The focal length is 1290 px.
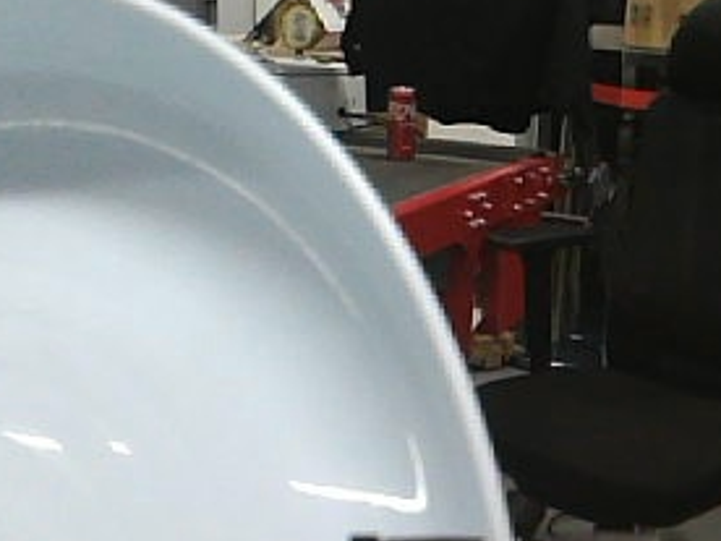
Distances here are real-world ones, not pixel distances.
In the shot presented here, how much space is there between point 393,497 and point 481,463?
0.71 inches

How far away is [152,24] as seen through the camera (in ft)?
0.561

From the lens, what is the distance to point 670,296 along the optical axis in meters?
2.126

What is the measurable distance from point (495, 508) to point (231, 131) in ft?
0.200

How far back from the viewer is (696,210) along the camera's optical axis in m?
2.125

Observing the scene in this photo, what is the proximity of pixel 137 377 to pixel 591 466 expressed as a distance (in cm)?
165.7

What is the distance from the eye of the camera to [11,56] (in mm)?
183

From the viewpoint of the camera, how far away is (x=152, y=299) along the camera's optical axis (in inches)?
7.10

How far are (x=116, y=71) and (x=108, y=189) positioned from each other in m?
0.018

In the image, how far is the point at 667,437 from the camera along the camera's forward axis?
1.877 m

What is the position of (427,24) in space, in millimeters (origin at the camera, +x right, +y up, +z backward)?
(128, 474, -2509)

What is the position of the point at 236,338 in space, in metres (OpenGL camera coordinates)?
(-0.016, -0.009, -0.174)

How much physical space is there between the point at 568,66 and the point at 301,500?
7.544 feet

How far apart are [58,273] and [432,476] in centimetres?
6.3

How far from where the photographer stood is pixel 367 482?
16.2 centimetres

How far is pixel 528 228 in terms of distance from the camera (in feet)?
7.150

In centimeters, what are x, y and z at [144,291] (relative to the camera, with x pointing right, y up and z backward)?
(-2.9, -0.3, -18.1)

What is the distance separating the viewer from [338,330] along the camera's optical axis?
16.6cm
